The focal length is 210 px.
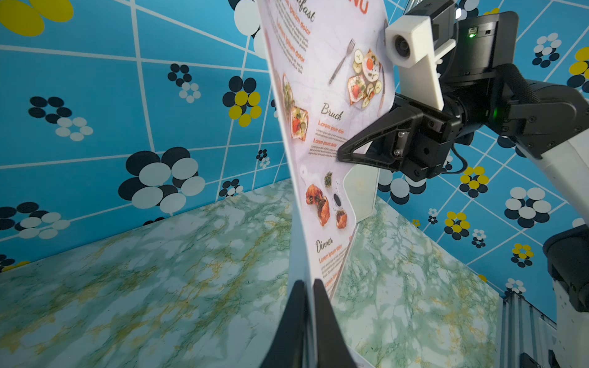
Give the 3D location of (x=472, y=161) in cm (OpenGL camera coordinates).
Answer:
(58.4, 6.8, -65.2)

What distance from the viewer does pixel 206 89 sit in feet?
1.360

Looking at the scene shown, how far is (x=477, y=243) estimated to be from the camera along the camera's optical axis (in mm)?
705

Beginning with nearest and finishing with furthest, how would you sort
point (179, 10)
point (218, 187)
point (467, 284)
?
point (179, 10) → point (218, 187) → point (467, 284)

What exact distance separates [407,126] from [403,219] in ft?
2.294

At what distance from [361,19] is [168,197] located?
50.8cm

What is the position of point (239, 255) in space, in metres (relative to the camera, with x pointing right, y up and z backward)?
(-0.128, -0.157, -0.509)

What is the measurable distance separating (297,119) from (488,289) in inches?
34.17

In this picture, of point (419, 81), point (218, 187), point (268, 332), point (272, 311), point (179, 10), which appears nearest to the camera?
point (419, 81)

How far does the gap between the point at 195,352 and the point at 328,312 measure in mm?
400

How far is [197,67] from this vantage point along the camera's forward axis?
38.0 cm

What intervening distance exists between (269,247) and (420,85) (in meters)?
0.466

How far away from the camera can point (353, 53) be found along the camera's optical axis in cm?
18.0

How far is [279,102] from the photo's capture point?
0.110 m

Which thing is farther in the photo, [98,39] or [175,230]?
[175,230]

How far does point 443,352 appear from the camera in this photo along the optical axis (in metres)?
0.469

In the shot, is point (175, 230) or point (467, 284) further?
point (467, 284)

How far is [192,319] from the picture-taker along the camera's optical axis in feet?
1.294

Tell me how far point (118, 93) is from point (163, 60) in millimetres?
84

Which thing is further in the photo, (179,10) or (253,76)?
(253,76)

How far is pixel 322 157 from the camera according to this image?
0.196m

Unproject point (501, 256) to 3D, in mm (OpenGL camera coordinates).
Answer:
(688, -228, -671)

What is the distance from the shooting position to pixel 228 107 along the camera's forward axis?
0.466 metres
